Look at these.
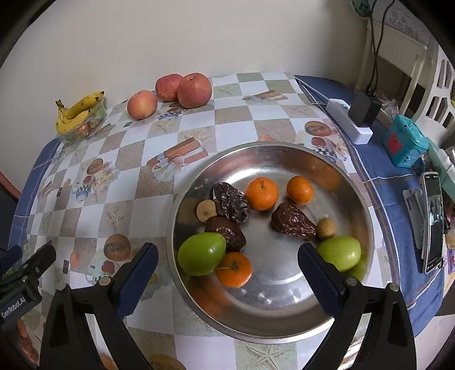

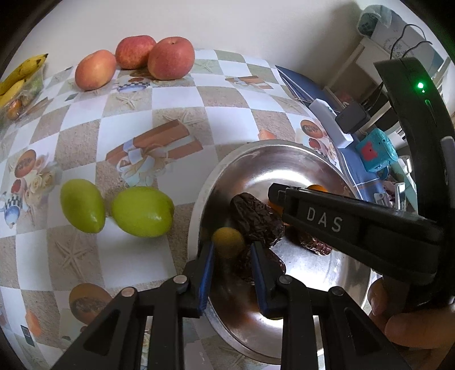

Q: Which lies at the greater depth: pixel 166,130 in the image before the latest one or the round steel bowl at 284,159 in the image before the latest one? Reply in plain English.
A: The farther one is pixel 166,130 in the image before the latest one.
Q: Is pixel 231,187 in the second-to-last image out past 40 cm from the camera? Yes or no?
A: no
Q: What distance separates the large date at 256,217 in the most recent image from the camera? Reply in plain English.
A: Depth: 14.8 cm.
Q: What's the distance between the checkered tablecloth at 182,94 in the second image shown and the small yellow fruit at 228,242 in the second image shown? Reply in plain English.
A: roughly 20.7 cm
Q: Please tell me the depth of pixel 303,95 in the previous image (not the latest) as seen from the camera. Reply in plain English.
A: Pixel 303,95 in the previous image (not the latest) sits about 34.5 cm away.
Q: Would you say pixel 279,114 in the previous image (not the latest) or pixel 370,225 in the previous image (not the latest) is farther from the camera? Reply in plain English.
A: Pixel 279,114 in the previous image (not the latest), it's more distant.
